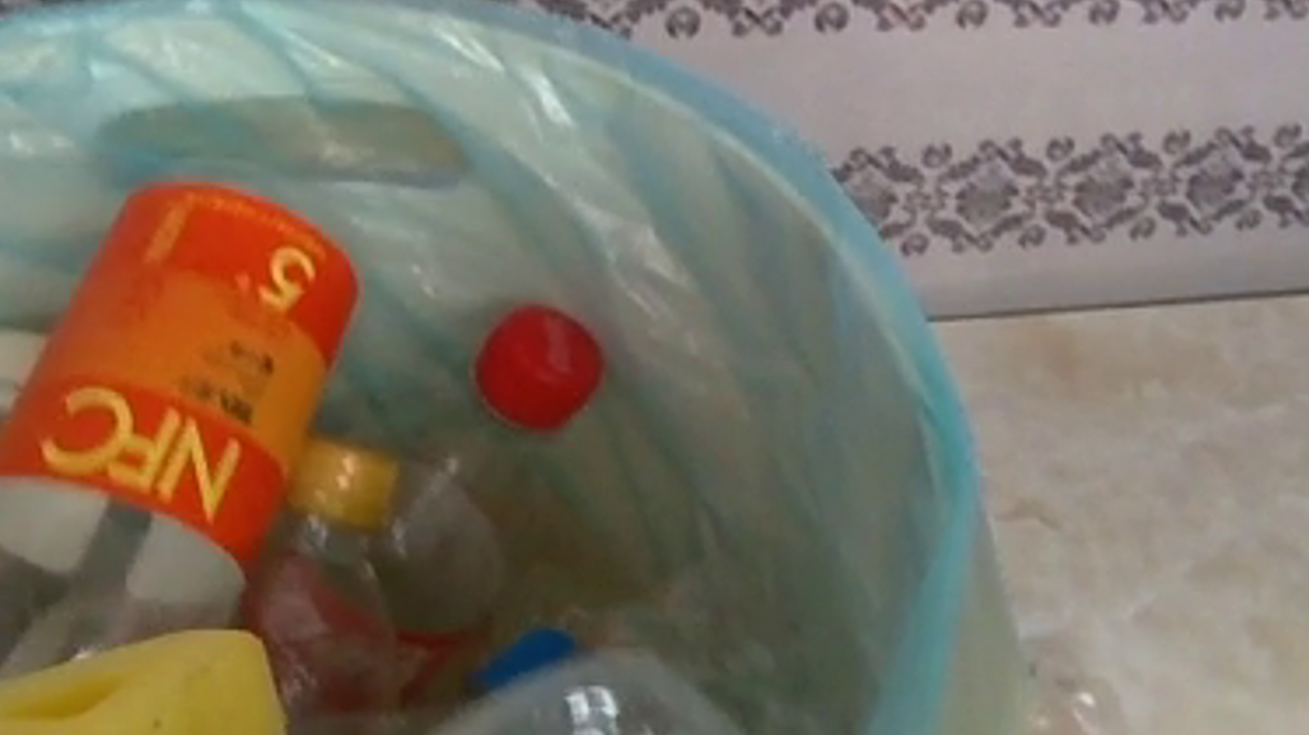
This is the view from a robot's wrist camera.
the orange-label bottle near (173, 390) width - 5.3cm.
